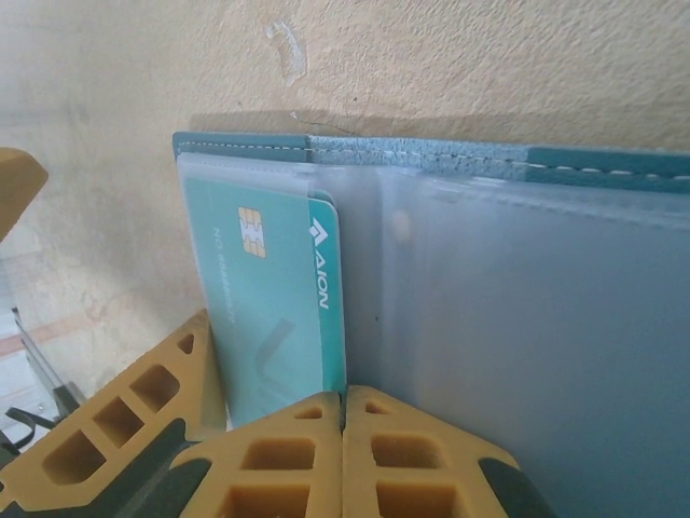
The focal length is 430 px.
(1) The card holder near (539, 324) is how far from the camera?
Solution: approximately 6.6 cm
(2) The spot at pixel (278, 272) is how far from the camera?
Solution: approximately 9.6 cm
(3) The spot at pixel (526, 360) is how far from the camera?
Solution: approximately 6.9 cm
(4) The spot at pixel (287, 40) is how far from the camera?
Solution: approximately 9.0 cm
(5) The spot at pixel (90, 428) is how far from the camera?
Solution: approximately 10.3 cm
